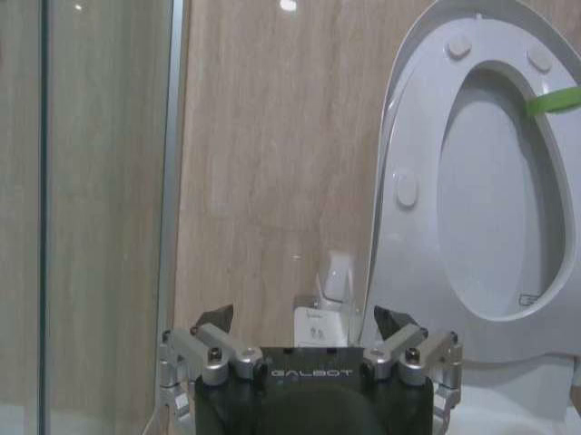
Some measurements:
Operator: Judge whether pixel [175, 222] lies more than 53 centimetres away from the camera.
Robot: yep
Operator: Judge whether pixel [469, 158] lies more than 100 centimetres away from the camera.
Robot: nope
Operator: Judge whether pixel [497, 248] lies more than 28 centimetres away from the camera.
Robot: yep
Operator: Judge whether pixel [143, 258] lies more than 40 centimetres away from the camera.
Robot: yep
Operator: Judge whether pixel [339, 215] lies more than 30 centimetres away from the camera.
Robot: yep
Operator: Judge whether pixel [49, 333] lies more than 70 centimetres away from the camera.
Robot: nope
